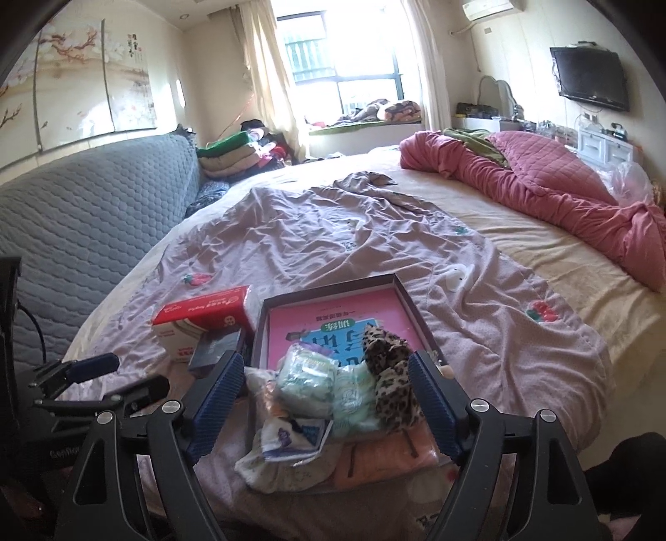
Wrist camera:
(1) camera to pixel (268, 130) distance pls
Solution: ~91.0 inches.
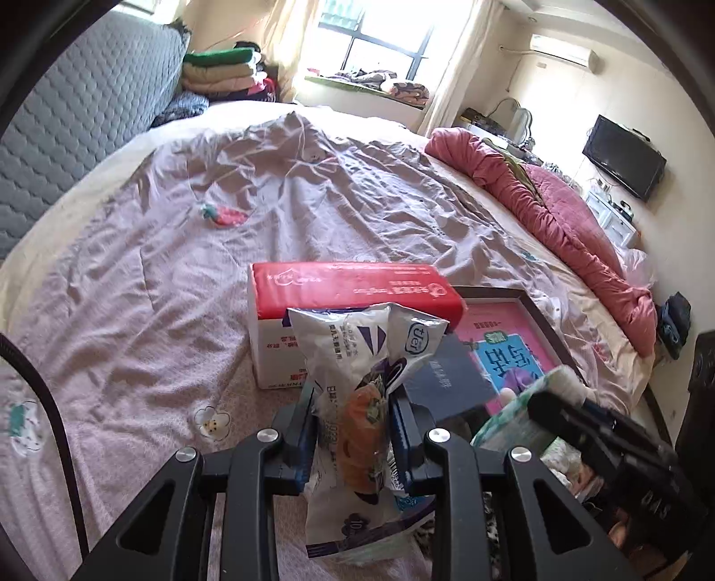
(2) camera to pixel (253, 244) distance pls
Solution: ~13.3 inches.
